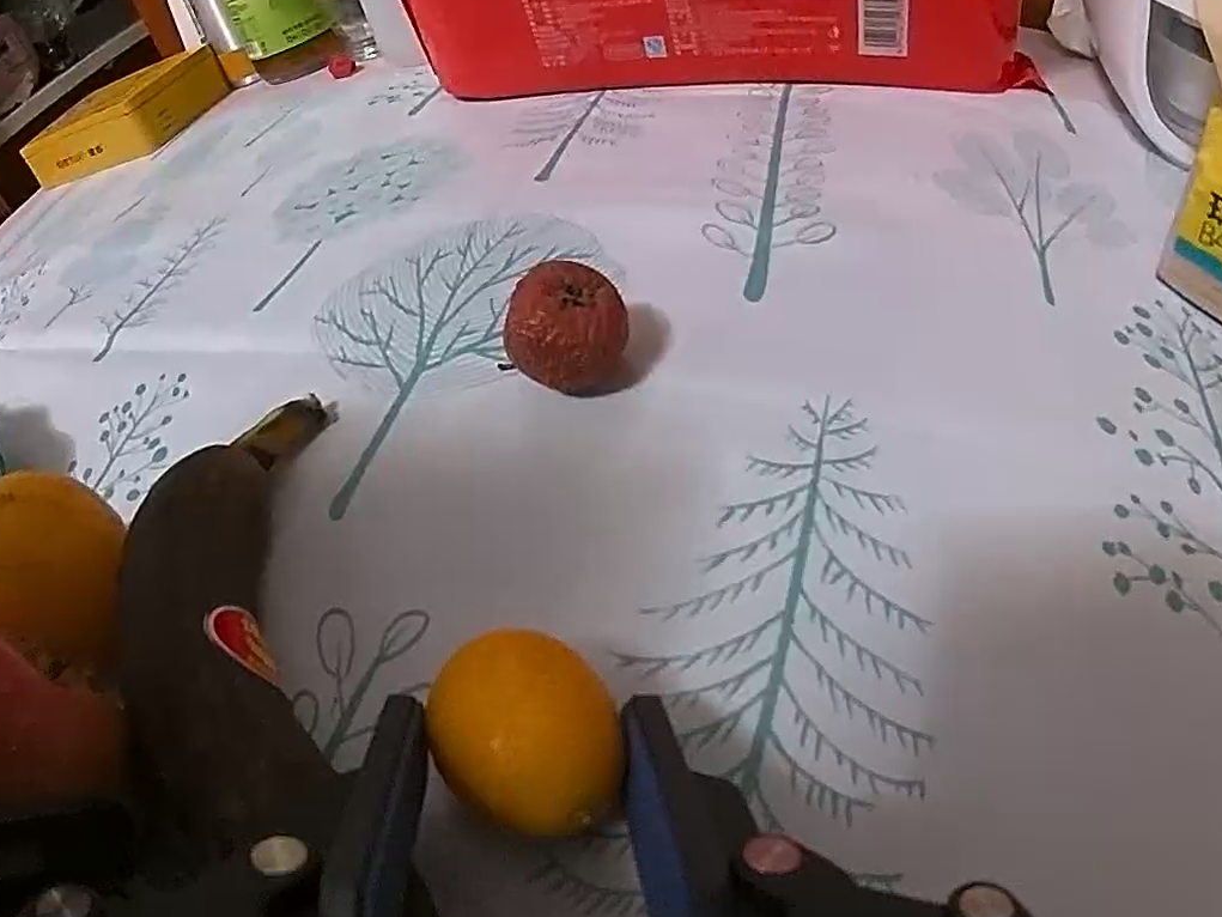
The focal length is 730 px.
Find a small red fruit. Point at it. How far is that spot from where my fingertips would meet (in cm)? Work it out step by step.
Where the fingertips would meet: pixel (527, 728), depth ≈ 12.9 cm
Small red fruit: pixel (567, 326), depth ≈ 16.5 cm
Ahead = object depth - fingertip depth = 16.5 - 12.9 = 3.6 cm
Right of the fingertips ≈ 1.0 cm
Down from the fingertips ≈ -8.3 cm
Total distance = √(ahead² + right² + down²) = √(3.6² + 1.0² + (-8.3)²) = 9.1 cm
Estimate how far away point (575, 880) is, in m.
0.117
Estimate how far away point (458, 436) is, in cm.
18.4
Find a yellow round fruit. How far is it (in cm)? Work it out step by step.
Position in the image: (521, 720)
Opposite edges: (525, 630), (525, 833)
Apparent size = 833 - 630 = 203 px
Actual size ≈ 3.2 cm
Depth = focal length · actual size / apparent size = 730 · 3.2 / 203 = 11.5 cm
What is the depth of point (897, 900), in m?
0.071
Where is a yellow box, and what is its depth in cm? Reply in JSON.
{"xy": [143, 109], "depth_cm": 41.4}
